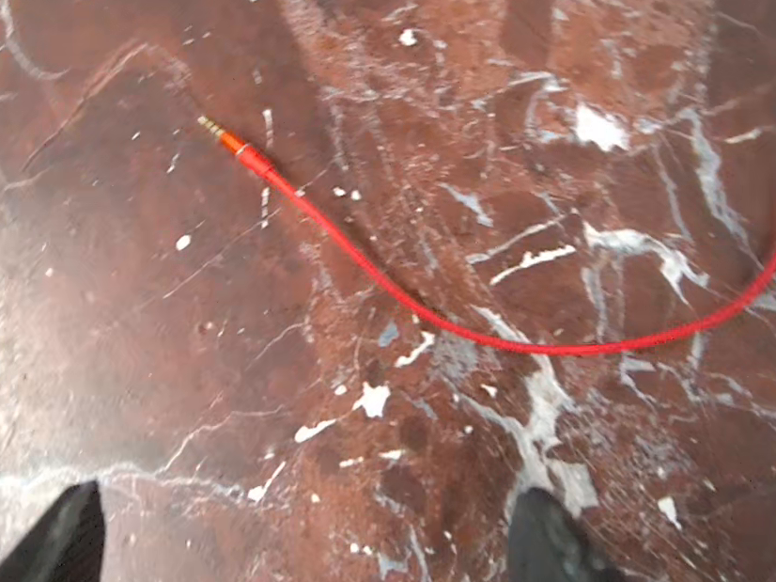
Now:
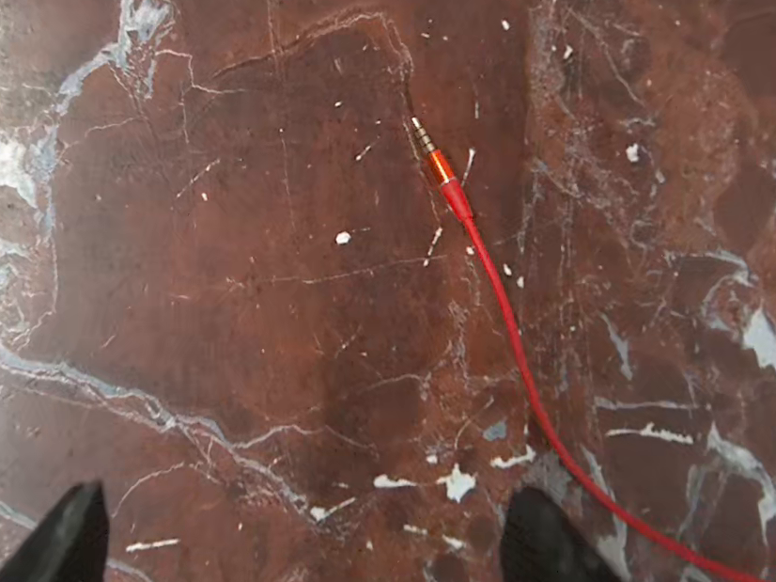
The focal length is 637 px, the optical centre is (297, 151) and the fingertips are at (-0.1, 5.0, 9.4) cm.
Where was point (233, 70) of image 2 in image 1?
[36, 157]
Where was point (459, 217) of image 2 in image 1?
[268, 174]
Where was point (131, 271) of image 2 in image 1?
[6, 369]
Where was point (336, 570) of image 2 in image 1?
[293, 537]
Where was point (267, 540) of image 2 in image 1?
[218, 543]
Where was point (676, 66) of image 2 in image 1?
out of view
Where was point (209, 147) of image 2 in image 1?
[38, 230]
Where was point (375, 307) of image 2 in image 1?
[235, 286]
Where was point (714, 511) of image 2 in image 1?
[623, 299]
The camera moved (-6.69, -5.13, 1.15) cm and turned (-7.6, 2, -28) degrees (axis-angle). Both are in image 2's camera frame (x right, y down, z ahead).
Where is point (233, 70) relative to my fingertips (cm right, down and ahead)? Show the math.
Same point in image 1: (36, 157)
Lens distortion: small
With the camera's turn undone = (36, 157) rotated by (7.6, -2, 28) degrees = (54, -59)
Disparity in x = 54 - 233 = -179 px
Pixels from centre = 54 - 297 = -243 px
Depth = (focal length * move right - pixels from centre * move ahead) / disparity = (637 * (-6.69) - (-243) * 1.15) / (-179) = (-4261.53 - (-279.45)) / (-179) = -3982.08 / (-179) = 22.2 cm
Right of the camera ~ -2.2 cm
Down from the camera ~ -2.6 cm
Offset = (right, down, depth) - fingertips = (-2.2, -2.6, 22.2) - (-0.1, 5.0, 9.4) = (-2.1, -7.6, 12.8) cm
Would the fingertips close on that exact spot? no
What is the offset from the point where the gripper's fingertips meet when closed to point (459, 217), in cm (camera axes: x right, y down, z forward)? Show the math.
Same point in image 1: (268, 174)
Lens distortion: small
With the camera's turn undone = (268, 174) rotated by (7.6, -2, 28) degrees = (259, 71)
Disparity in x = 259 - 459 = -200 px
Pixels from centre = 259 - 297 = -38 px
Depth = (focal length * move right - pixels from centre * move ahead) / disparity = (637 * (-6.69) - (-38) * 1.15) / (-200) = (-4261.53 - (-43.7)) / (-200) = -4217.83 / (-200) = 21.1 cm
Right of the camera = (x - centre x) * depth / focal length = (459 - 297) * 21.1 / 637 = 5.4 cm
Down from the camera = (y - centre y) * depth / focal length = (217 - 151) * 21.1 / 637 = 2.2 cm
Offset = (right, down, depth) - fingertips = (5.4, 2.2, 21.1) - (-0.1, 5.0, 9.4) = (5.5, -2.8, 11.7) cm
Would the fingertips close on that exact spot? no
